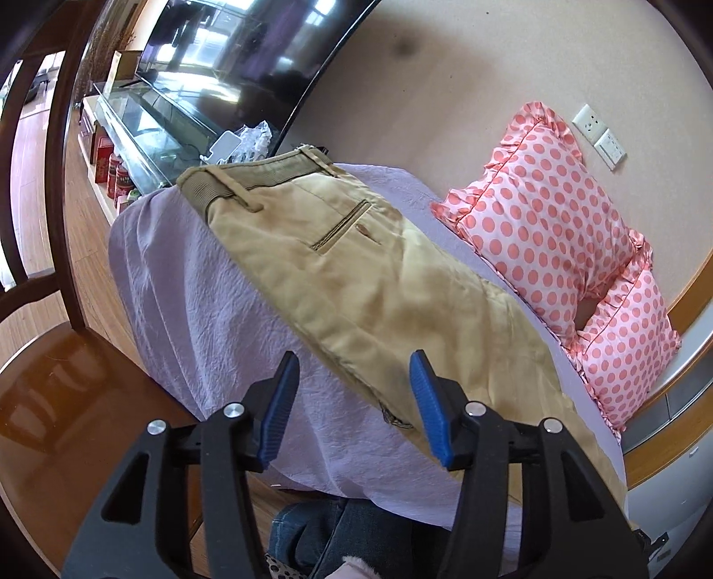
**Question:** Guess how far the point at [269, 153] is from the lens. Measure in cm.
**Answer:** 62.1 centimeters

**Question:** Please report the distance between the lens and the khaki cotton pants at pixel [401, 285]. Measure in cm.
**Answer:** 17.8 centimeters

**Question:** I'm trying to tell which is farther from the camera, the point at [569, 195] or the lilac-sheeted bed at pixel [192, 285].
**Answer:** the point at [569, 195]

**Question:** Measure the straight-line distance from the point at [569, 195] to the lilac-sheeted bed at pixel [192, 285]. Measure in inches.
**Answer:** 26.7 inches

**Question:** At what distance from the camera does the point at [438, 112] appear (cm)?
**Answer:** 56.7 centimeters

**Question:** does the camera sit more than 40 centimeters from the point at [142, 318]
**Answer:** no

